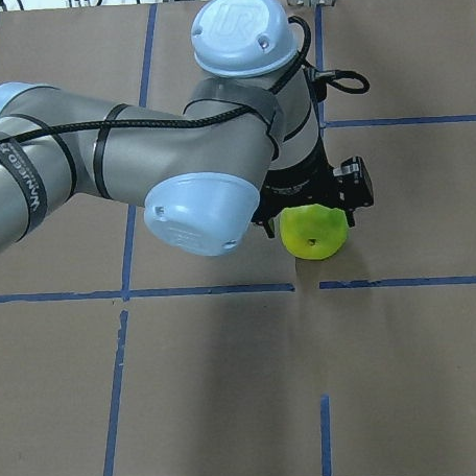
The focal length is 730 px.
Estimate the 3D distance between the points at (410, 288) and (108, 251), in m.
0.382
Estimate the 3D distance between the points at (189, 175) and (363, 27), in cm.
63.4
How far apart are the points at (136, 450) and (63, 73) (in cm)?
56.7
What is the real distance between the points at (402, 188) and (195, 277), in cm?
28.6
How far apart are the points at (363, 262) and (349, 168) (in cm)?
18.4
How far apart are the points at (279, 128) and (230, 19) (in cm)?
8.7
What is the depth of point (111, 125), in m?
0.549
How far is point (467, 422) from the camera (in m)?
0.806
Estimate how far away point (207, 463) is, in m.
0.801
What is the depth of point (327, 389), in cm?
83.1
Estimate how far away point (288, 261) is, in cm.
90.2
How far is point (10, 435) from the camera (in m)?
0.830
